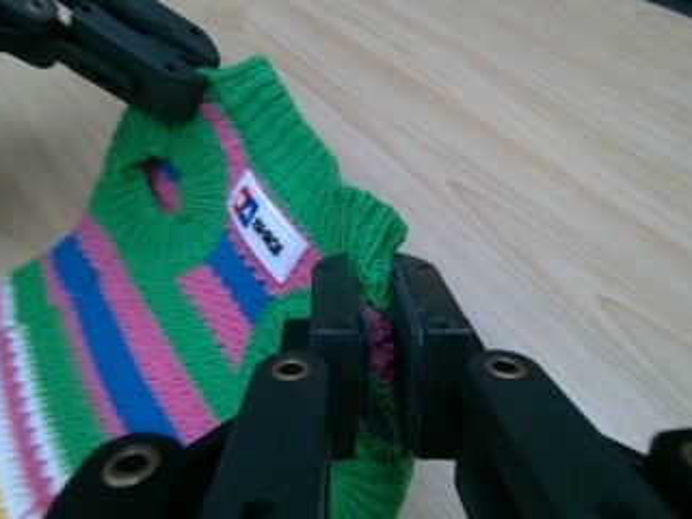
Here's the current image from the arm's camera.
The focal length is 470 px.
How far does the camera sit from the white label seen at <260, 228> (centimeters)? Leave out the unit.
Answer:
15.1
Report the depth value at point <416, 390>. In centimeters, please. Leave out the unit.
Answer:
7.7
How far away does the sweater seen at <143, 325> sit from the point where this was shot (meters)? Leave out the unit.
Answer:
0.174
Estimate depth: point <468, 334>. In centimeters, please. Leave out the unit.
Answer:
7.5
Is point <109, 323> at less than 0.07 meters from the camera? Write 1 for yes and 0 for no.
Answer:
0
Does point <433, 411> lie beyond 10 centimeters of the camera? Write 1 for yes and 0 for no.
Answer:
0
